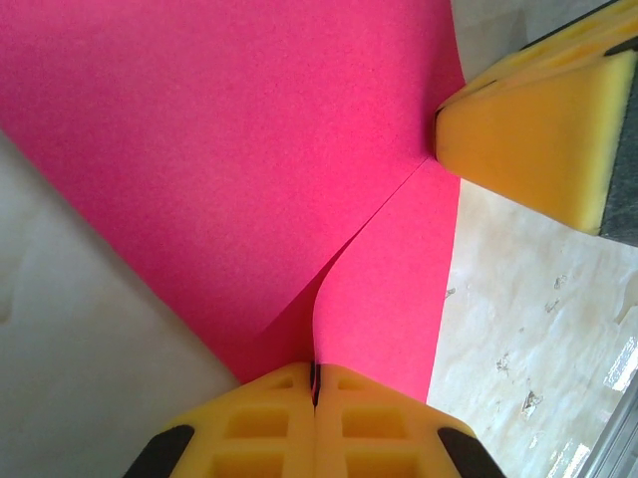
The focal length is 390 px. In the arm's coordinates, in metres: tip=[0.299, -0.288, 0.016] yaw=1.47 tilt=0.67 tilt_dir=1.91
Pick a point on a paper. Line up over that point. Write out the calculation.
Paper: at (250, 149)
Spot straight below the gripper: (309, 380)
Offset right in the image ≈ -0.015 m
Offset up in the image ≈ 0.055 m
Image right, in the arm's axes = (cos(yaw), sin(yaw)) = (cos(1.47), sin(1.47)) = (0.101, 0.995)
Image up, in the arm's axes = (-sin(yaw), cos(yaw)) = (-0.995, 0.101)
Move = offset right × image right + offset up × image up = -0.015 × (0.101, 0.995) + 0.055 × (-0.995, 0.101) = (-0.056, -0.009) m
New position = tip + move = (0.299, -0.288) + (-0.056, -0.009) = (0.243, -0.297) m
Distance to move = √((-0.056)² + (-0.009)²) = 0.057 m
Already lined up (within 0.02 m)? 0.057 ≥ 0.02, so no
